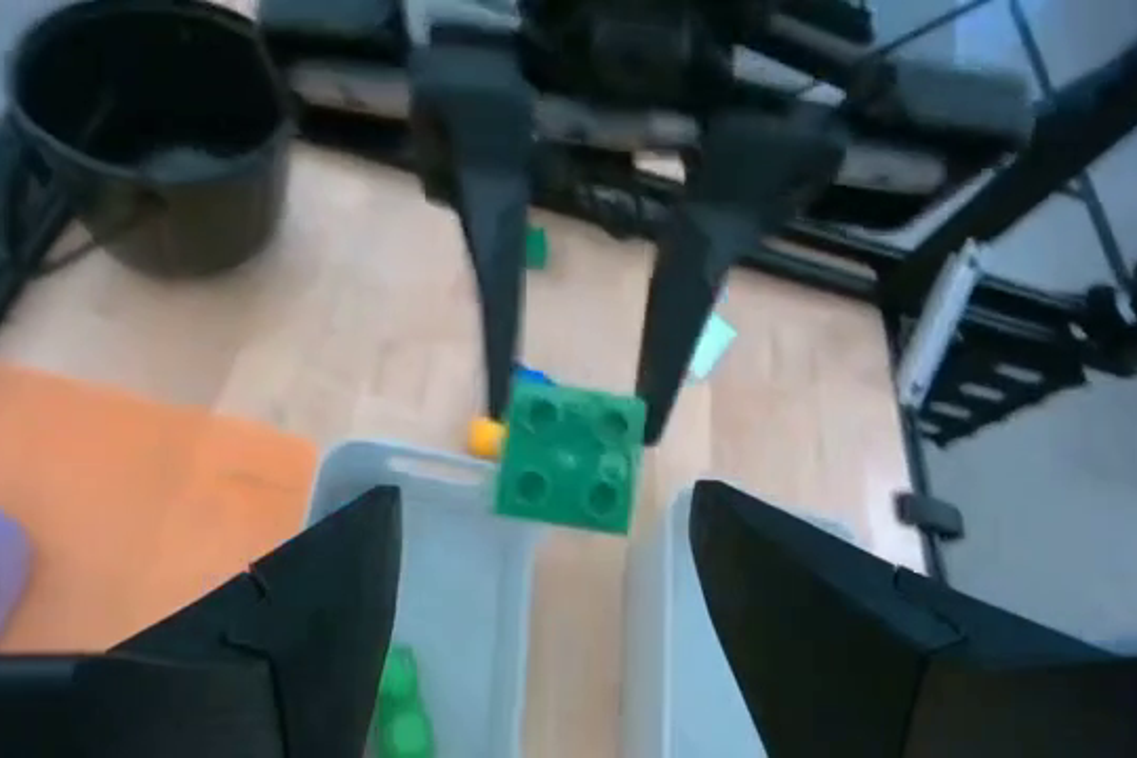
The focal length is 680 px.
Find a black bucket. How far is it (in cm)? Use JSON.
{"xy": [150, 127], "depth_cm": 54.0}
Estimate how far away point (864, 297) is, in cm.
66.9
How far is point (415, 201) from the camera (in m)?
0.610
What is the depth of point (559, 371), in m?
0.553
